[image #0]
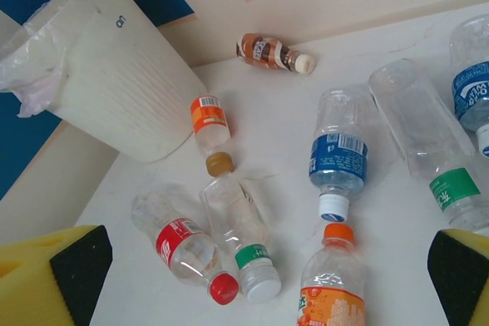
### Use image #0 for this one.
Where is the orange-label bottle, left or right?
right

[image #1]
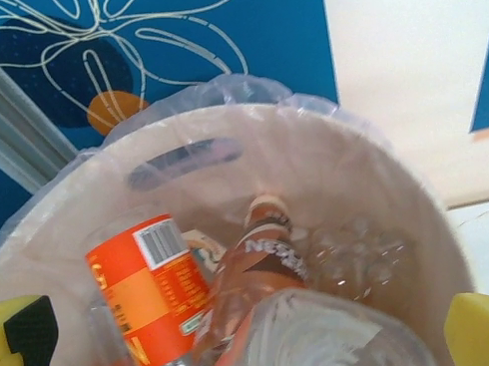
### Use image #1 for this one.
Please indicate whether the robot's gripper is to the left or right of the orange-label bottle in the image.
right

